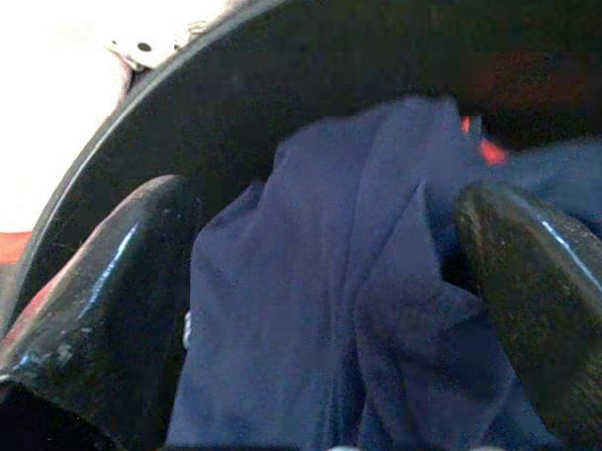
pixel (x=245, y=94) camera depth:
8 inches
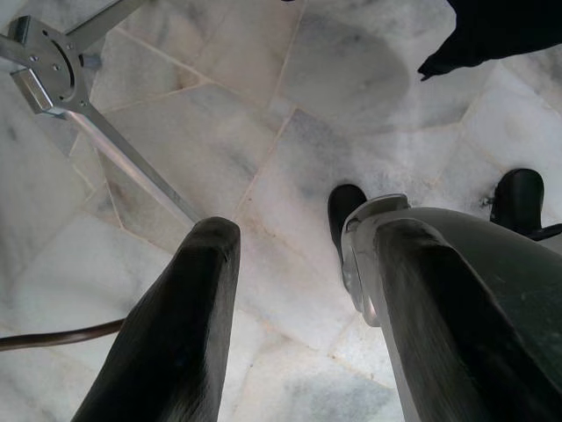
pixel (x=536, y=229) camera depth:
23 inches
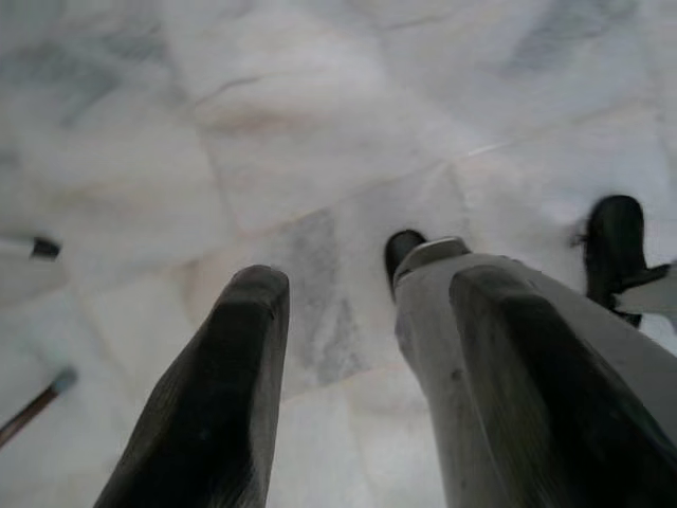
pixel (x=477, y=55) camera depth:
22 inches
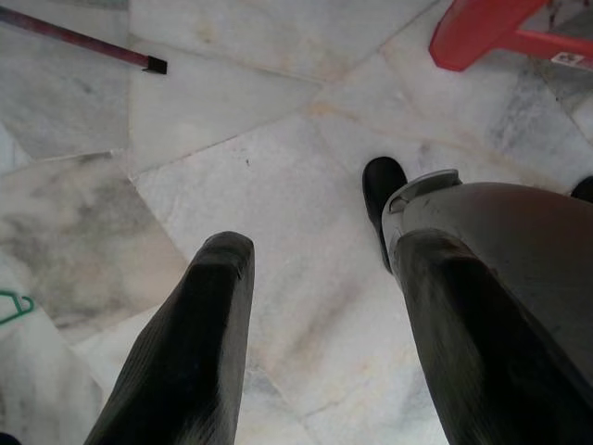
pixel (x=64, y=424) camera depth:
30 inches
